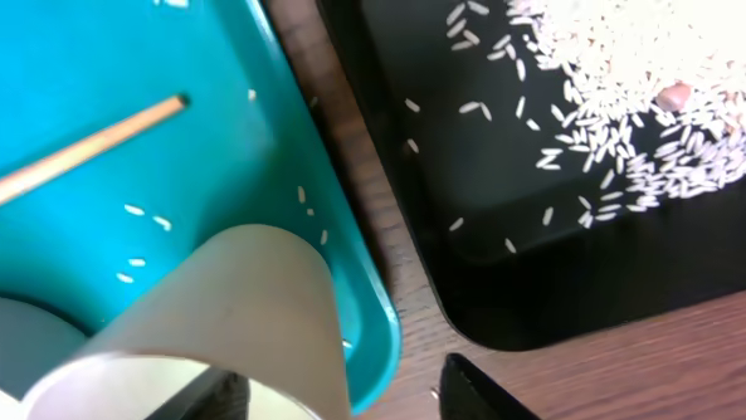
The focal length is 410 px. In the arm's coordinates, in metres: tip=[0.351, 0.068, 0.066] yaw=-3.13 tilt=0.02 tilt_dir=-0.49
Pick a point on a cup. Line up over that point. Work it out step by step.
Cup: pixel (233, 313)
Spot straight below the gripper: (341, 374)
Offset right in the image ≈ -0.025 m
Offset up in the image ≈ 0.013 m
Image right, in the arm's axes = (cos(yaw), sin(yaw)) = (cos(-3.13), sin(-3.13)) = (-1.000, -0.012)
Image up, in the arm's axes = (-sin(yaw), cos(yaw)) = (0.012, -1.000)
Move = offset right × image right + offset up × image up = -0.025 × (-1.000, -0.012) + 0.013 × (0.012, -1.000) = (0.025, -0.013) m
Target = tip + move = (0.351, 0.068) + (0.025, -0.013) = (0.376, 0.055) m
Length of the move = √(0.025² + (-0.013)²) = 0.028 m
Lined up before the move (within 0.02 m)? 0.028 ≥ 0.02, so no
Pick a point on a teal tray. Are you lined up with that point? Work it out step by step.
Teal tray: pixel (96, 63)
Spot straight below the gripper: (341, 374)
Offset right in the image ≈ -0.082 m
Offset up in the image ≈ 0.064 m
Image right, in the arm's axes = (cos(yaw), sin(yaw)) = (cos(-3.13), sin(-3.13)) = (-1.000, -0.012)
Image up, in the arm's axes = (-sin(yaw), cos(yaw)) = (0.012, -1.000)
Move = offset right × image right + offset up × image up = -0.082 × (-1.000, -0.012) + 0.064 × (0.012, -1.000) = (0.083, -0.063) m
Target = tip + move = (0.351, 0.068) + (0.083, -0.063) = (0.434, 0.005) m
Length of the move = √(0.083² + (-0.063)²) = 0.104 m
Lined up (within 0.02 m)? 0.104 ≥ 0.02, so no
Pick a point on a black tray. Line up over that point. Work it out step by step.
Black tray: pixel (547, 263)
Spot straight below the gripper: (341, 374)
Offset right in the image ≈ 0.077 m
Offset up in the image ≈ -0.006 m (as if seen from straight overhead; perspective puts the point's pixel above the landing spot)
Image right, in the arm's axes = (cos(yaw), sin(yaw)) = (cos(-3.13), sin(-3.13)) = (-1.000, -0.012)
Image up, in the arm's axes = (-sin(yaw), cos(yaw)) = (0.012, -1.000)
Move = offset right × image right + offset up × image up = 0.077 × (-1.000, -0.012) + (-0.006) × (0.012, -1.000) = (-0.077, 0.005) m
Target = tip + move = (0.351, 0.068) + (-0.077, 0.005) = (0.274, 0.073) m
Length of the move = √((-0.077)² + 0.005²) = 0.077 m
Lined up before the move (within 0.02 m)? 0.077 ≥ 0.02, so no
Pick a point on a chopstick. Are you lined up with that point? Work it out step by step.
Chopstick: pixel (63, 159)
Spot straight below the gripper: (341, 374)
Offset right in the image ≈ -0.102 m
Offset up in the image ≈ 0.032 m
Image right, in the arm's axes = (cos(yaw), sin(yaw)) = (cos(-3.13), sin(-3.13)) = (-1.000, -0.012)
Image up, in the arm's axes = (-sin(yaw), cos(yaw)) = (0.012, -1.000)
Move = offset right × image right + offset up × image up = -0.102 × (-1.000, -0.012) + 0.032 × (0.012, -1.000) = (0.102, -0.031) m
Target = tip + move = (0.351, 0.068) + (0.102, -0.031) = (0.453, 0.037) m
Length of the move = √(0.102² + (-0.031)²) = 0.107 m
Lined up (within 0.02 m)? 0.107 ≥ 0.02, so no
